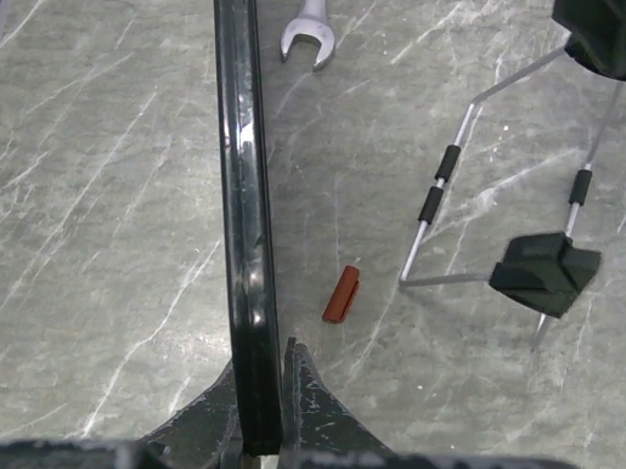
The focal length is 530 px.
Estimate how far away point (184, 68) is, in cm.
40.9
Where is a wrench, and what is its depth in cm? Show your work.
Location: (309, 26)
Opposite edges: (283, 32), (333, 32)
Apparent size = 333 − 283 = 50 px
Actual size ≈ 3.9 cm
Depth = focal length × actual size / apparent size = 530 × 3.9 / 50 = 41.3 cm
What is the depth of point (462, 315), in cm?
37.2
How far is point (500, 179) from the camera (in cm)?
39.3
